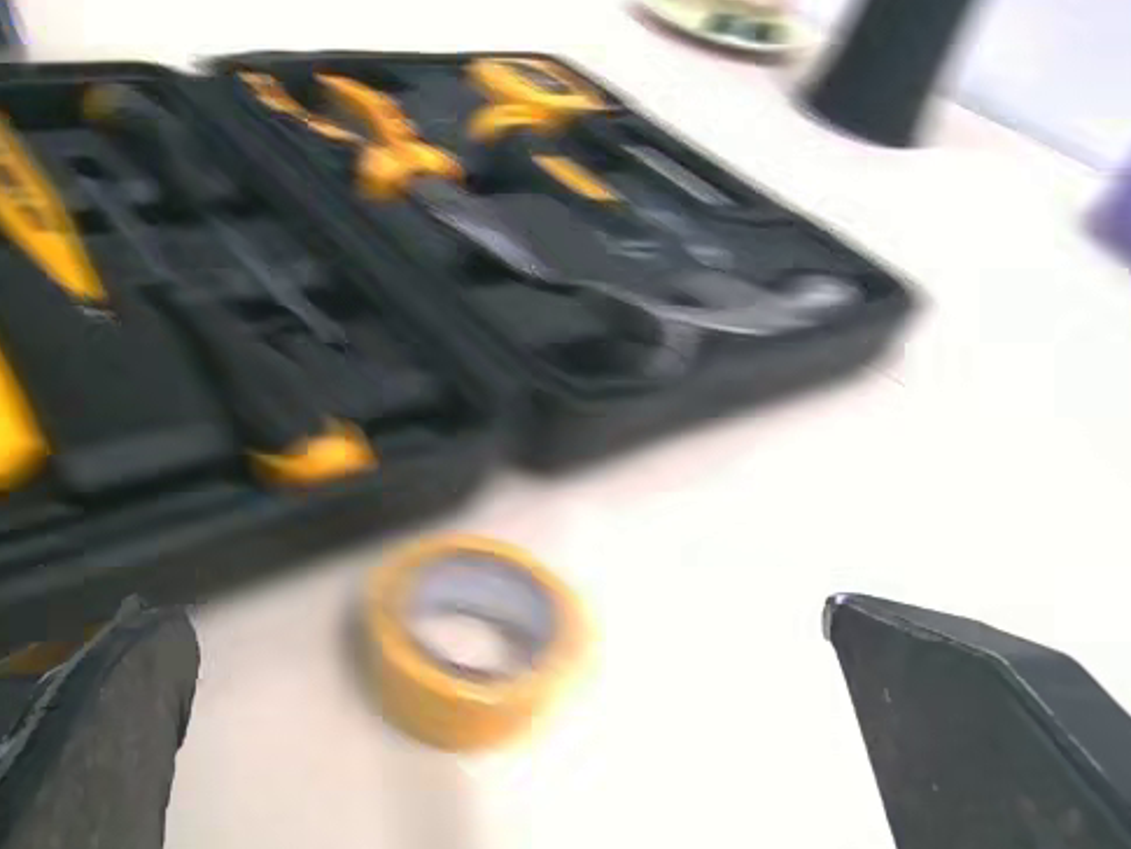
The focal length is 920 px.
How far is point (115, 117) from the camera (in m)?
0.308
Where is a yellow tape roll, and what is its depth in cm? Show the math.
Location: (474, 633)
Opposite edges: (372, 657), (583, 622)
Size in pixels = √((583 - 372)² + (657 - 622)²) = 214 px
Physical size ≈ 4.6 cm
Depth = focal length · physical size / size in pixels = 920 · 4.6 / 214 = 19.8 cm
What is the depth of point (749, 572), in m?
0.242
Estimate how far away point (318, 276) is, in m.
0.274
